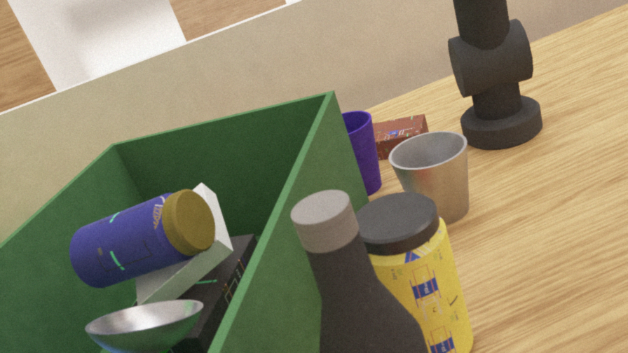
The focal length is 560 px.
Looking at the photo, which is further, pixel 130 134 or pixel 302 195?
pixel 130 134

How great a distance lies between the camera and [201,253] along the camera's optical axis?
1.619ft

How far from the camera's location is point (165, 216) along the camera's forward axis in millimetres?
455

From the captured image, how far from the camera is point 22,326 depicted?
533 millimetres

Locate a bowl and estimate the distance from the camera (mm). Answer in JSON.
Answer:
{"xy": [146, 319], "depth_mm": 447}

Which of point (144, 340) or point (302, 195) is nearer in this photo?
point (144, 340)

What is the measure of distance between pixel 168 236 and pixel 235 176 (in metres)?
0.25

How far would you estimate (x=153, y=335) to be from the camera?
380 millimetres

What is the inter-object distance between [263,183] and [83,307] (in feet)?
0.81

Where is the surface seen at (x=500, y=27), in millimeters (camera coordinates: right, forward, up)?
(226, 684, 181)

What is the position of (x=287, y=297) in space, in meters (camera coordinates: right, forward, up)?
(-0.019, 0.399, -0.086)

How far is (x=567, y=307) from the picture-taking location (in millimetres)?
474

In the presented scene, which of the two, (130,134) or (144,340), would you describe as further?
(130,134)

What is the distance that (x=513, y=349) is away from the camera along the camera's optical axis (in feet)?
1.49

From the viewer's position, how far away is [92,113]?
1.00 m

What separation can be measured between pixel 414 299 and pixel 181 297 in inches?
9.05

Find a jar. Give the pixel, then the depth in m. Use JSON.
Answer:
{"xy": [418, 266], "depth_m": 0.405}

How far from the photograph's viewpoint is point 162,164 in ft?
2.33

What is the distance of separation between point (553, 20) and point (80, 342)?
105.5 centimetres

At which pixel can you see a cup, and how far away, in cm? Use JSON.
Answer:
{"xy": [437, 177], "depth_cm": 59.3}
